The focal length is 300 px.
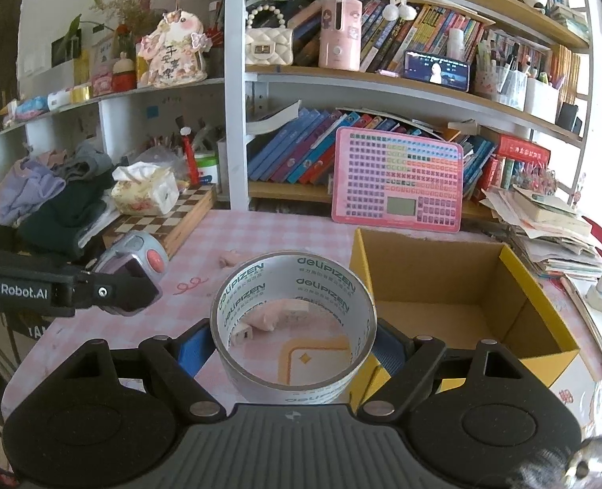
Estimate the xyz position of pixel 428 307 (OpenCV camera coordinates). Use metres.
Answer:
(0.197, 0.096, 0.422)

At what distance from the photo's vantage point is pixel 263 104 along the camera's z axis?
0.810 m

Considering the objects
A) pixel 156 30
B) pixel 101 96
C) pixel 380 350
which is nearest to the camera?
pixel 380 350

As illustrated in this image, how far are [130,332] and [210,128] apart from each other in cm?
56.0

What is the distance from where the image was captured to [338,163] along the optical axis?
63.3cm

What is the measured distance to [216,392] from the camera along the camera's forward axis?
0.940 ft

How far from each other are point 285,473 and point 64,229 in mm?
630

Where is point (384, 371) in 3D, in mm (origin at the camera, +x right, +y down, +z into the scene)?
(63, 94, 200)

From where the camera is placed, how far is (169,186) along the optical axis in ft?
1.794

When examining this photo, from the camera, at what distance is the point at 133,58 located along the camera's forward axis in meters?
0.572

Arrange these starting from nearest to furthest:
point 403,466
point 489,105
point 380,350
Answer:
point 403,466 → point 380,350 → point 489,105

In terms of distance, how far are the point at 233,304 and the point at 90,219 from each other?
0.538m

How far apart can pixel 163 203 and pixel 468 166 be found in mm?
732

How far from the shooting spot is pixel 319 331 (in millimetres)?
376

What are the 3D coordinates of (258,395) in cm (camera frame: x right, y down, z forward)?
(-1.7, 6.1, 10.8)

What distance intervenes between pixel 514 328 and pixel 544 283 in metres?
0.284

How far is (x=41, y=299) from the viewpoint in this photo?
8.2 cm

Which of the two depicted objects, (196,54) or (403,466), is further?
(196,54)

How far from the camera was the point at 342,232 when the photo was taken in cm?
61.6

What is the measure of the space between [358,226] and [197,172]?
400 millimetres

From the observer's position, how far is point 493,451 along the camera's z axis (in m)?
0.036

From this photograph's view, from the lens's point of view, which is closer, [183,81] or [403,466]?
[403,466]

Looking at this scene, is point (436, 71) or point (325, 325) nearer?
point (325, 325)
